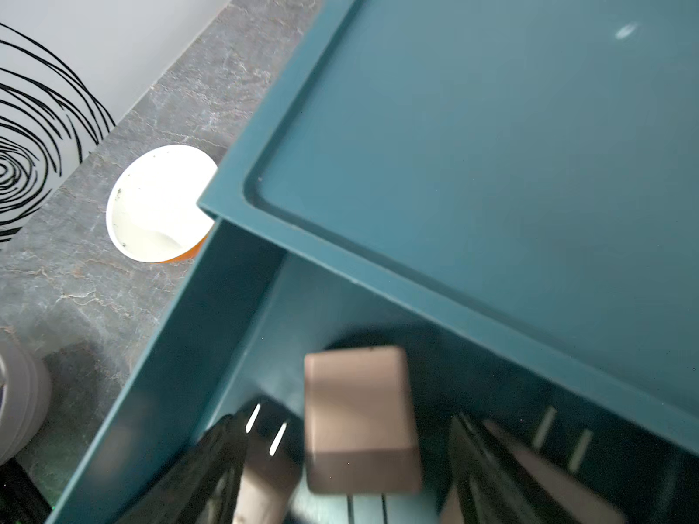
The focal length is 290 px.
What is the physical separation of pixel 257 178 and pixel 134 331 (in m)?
0.314

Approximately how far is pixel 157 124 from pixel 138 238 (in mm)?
174

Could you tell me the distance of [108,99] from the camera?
427 millimetres

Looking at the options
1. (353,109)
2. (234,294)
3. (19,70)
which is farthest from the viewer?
(19,70)

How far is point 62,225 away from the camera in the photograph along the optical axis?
0.354 metres

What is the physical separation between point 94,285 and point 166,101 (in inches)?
9.42

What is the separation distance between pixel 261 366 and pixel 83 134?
49.9 cm

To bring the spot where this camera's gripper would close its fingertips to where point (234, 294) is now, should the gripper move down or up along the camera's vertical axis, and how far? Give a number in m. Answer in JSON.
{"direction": "up", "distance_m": 0.038}

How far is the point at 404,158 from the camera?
0.087m

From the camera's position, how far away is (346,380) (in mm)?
109

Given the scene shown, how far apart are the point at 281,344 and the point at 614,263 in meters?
0.122

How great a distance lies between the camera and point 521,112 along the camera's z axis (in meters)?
0.088

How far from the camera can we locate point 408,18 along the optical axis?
99 millimetres

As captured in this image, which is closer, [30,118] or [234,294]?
[234,294]

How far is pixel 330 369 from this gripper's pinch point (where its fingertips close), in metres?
0.021

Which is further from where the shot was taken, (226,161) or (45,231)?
(45,231)

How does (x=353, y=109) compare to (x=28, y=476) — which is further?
(x=28, y=476)

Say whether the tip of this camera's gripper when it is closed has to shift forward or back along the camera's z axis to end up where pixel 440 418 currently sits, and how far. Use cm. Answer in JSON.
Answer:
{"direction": "forward", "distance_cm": 2.4}

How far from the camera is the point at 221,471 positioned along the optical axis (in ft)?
0.259

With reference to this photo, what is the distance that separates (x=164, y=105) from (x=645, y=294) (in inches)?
19.48

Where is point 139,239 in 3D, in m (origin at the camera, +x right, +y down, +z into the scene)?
(-0.214, -0.021, 0.297)

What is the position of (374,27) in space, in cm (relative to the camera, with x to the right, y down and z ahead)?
(0.9, -7.4, 9.9)

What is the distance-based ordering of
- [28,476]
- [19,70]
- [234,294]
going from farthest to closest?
[19,70] → [28,476] → [234,294]

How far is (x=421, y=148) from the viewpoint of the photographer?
87 mm

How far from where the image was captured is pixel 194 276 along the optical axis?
3.62 inches

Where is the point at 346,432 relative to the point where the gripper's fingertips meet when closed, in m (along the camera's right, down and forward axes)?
(-0.001, 0.006, 0.009)

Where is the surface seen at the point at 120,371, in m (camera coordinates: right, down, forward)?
(-0.235, 0.105, 0.299)
